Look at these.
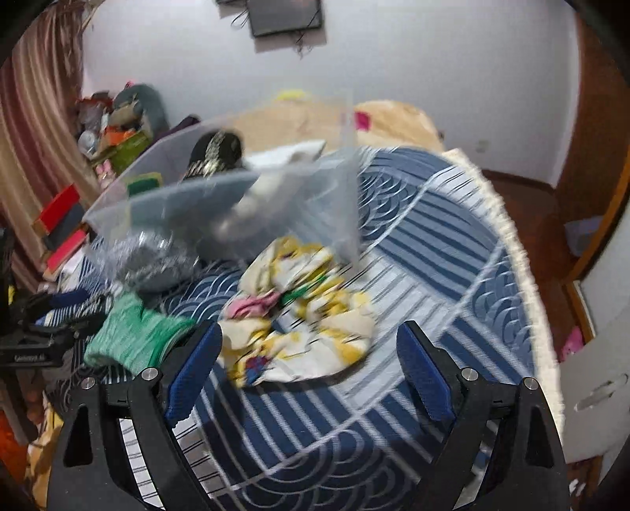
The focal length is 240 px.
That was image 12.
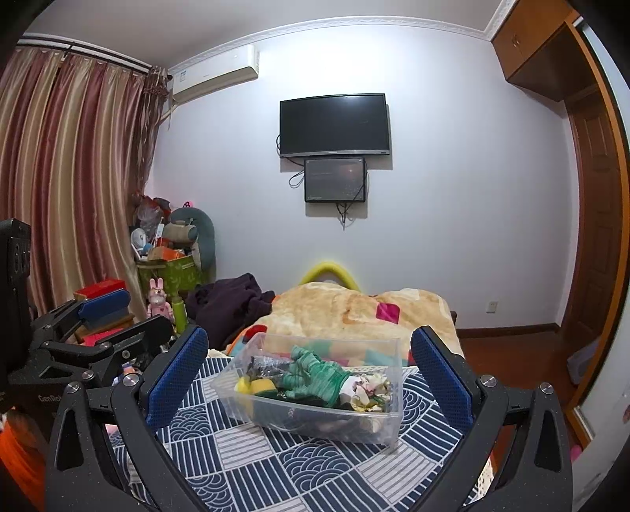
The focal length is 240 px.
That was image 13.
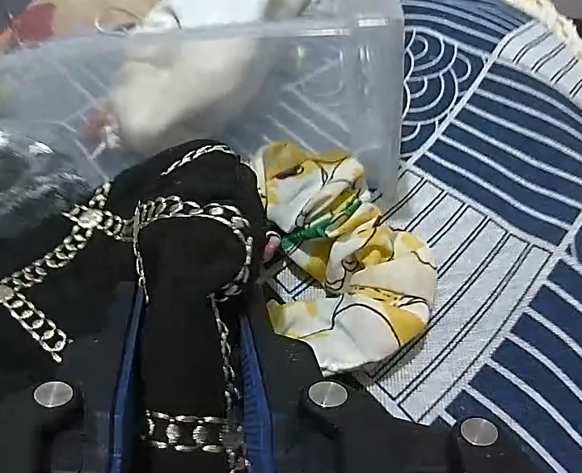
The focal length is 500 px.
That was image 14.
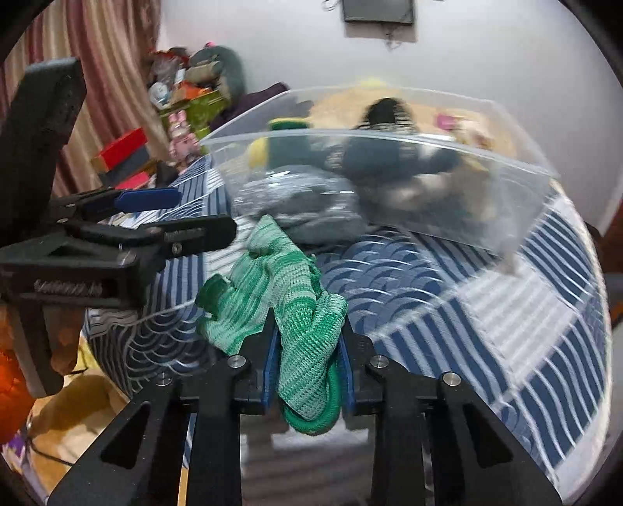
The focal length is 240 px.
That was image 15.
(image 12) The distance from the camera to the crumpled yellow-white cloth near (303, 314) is 12.4 cm.
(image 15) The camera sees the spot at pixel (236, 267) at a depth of 12.8 cm.
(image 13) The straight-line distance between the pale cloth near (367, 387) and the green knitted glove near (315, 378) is 6.9 cm.
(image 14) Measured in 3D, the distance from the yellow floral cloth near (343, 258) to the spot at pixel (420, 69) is 11.6 cm.
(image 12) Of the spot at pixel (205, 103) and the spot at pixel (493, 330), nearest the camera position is the spot at pixel (493, 330).
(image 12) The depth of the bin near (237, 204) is 12.4 cm.
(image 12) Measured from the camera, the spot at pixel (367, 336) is 10.9 cm away.
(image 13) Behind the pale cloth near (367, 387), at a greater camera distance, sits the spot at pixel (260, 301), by 60.2 cm.
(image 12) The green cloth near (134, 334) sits 12.1 cm from the camera.
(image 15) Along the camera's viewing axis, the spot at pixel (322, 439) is 8.6 cm out.
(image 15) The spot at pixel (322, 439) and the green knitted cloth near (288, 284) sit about 7.4 cm from each other.
